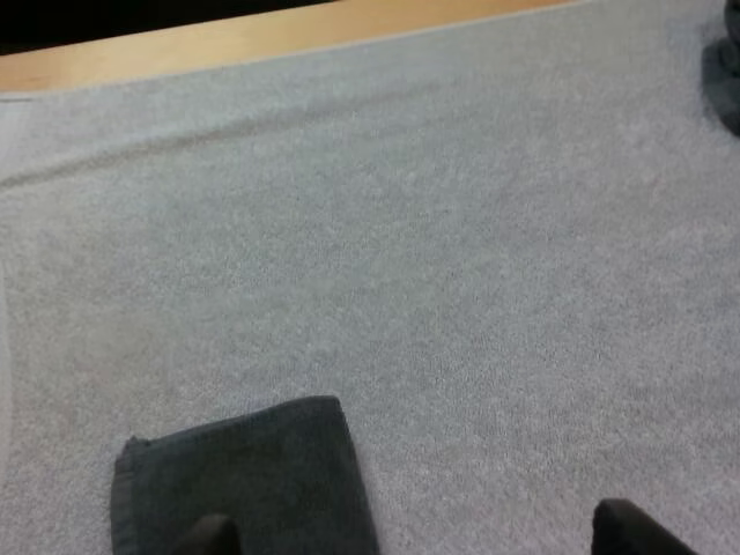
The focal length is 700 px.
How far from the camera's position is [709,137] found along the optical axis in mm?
382

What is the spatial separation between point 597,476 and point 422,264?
13.0 centimetres

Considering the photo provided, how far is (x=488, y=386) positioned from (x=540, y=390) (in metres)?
0.024

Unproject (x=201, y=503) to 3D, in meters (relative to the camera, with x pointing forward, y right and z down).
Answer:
(0.296, -0.076, 0.089)

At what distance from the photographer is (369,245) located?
0.362m

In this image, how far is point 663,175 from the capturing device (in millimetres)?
377

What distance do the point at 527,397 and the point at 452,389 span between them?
35 mm

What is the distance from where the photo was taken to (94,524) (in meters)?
0.296

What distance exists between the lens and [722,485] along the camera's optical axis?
311 millimetres

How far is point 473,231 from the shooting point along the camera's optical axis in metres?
0.366

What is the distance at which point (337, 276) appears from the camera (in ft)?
1.170

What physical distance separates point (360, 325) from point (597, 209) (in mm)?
140

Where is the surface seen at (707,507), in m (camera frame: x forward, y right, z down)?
(0.307, 0.140, 0.094)

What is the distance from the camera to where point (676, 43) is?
15.65 inches

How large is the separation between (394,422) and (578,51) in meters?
0.228

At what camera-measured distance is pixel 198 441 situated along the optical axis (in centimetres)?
30.7

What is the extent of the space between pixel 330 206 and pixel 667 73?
20.1 cm

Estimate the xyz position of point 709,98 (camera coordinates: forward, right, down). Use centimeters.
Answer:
(38.8, 17.8, -10.4)
